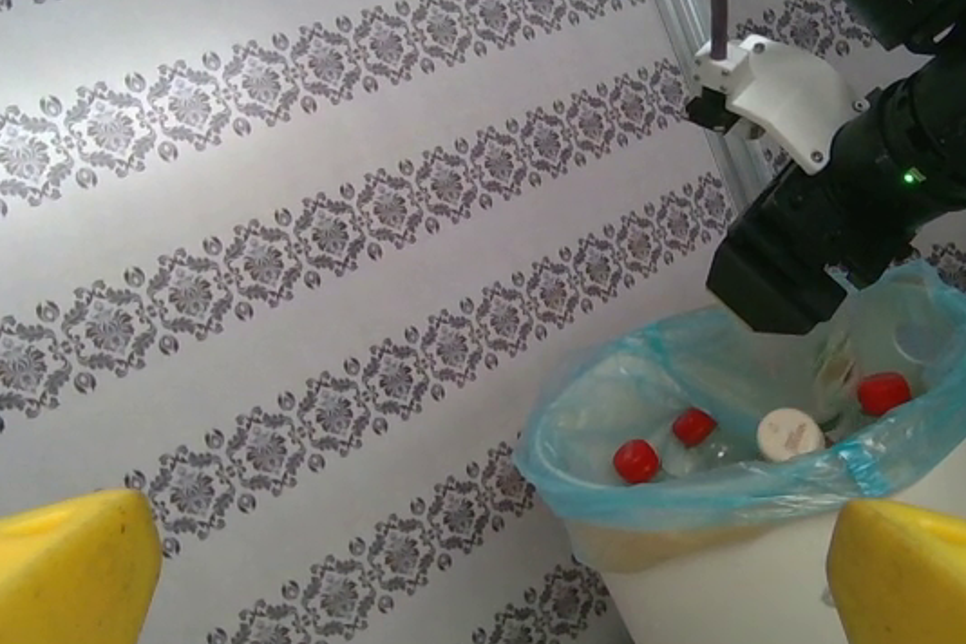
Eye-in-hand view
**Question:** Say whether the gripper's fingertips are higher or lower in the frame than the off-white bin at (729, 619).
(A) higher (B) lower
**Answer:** (A)

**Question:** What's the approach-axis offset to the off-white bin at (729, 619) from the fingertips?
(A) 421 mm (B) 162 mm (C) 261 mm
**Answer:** (B)

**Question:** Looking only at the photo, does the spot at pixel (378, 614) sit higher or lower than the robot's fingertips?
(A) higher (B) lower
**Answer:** (B)

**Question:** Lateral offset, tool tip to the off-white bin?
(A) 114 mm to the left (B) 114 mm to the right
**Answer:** (B)

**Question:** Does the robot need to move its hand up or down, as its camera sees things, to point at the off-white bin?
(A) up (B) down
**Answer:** (B)

